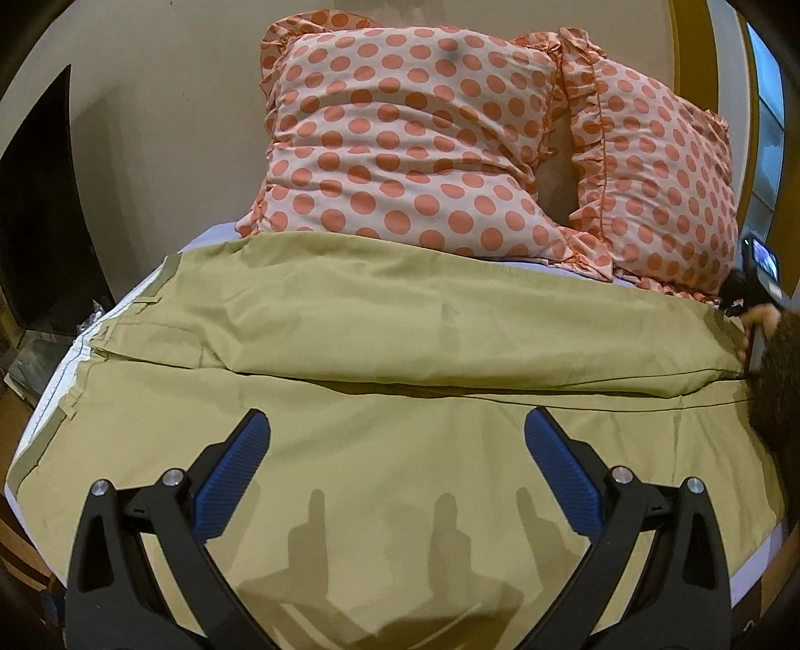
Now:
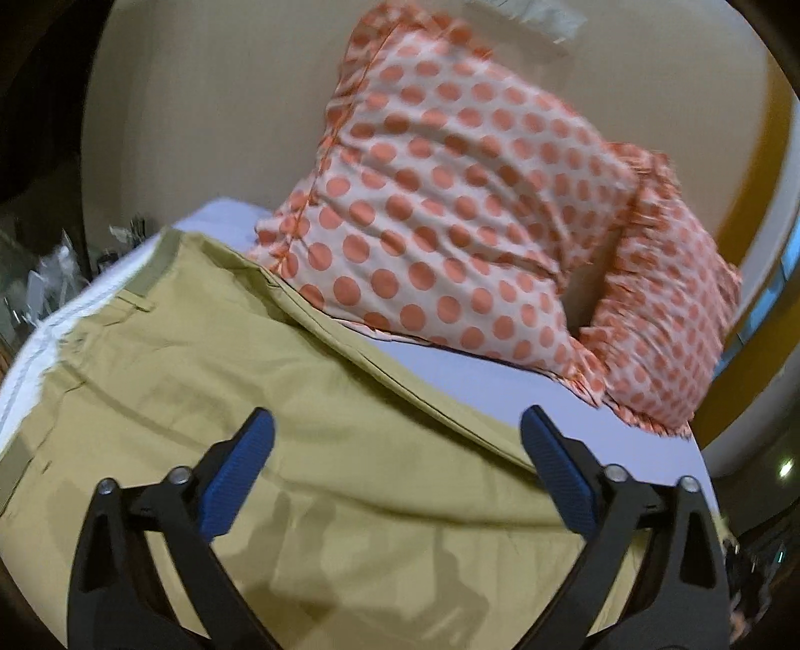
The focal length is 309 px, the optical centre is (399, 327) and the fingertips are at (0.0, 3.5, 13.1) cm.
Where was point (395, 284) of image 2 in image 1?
[342, 218]
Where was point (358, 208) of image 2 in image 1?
[298, 175]
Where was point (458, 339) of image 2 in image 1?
[417, 244]
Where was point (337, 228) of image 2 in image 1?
[286, 196]
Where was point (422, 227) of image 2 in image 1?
[353, 168]
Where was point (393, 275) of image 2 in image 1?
[338, 211]
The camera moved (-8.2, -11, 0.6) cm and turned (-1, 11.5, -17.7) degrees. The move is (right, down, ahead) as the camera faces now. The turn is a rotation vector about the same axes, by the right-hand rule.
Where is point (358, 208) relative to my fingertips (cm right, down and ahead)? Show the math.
In image 1: (298, 175)
Lens distortion: too large to triangulate
Estimated depth ≈ 29.8 cm
Right of the camera ≈ -4.1 cm
Down from the camera ≈ -12.1 cm
From the fingertips = (right, down, depth) - fingertips = (-4.1, -12.1, 29.8) - (0.0, 3.5, 13.1) = (-4.1, -15.6, 16.7) cm
Is that point where the fingertips would close? no
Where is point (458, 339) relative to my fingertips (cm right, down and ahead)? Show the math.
In image 1: (417, 244)
Lens distortion: small
Without the rotation = (417, 244) rotated by (1, -11.5, 17.7) degrees = (381, 238)
Parallax in y = 238 - 339 = -101 px
Pixels from centre = 238 - 327 = -89 px
Depth = (focal length * move down - pixels from centre * move ahead) / parallax = (309 * (-11) - (-89) * 0.6) / (-101) = (-3399 - (-53.4)) / (-101) = -3345.6 / (-101) = 33.1 cm
Right of the camera = (x - centre x) * depth / focal length = (458 - 399) * 33.1 / 309 = 6.3 cm
Down from the camera = (y - centre y) * depth / focal length = (339 - 327) * 33.1 / 309 = 1.3 cm
From the fingertips = (right, down, depth) - fingertips = (6.3, 1.3, 33.1) - (0.0, 3.5, 13.1) = (6.3, -2.2, 20.0) cm
Is that point where the fingertips would close? no
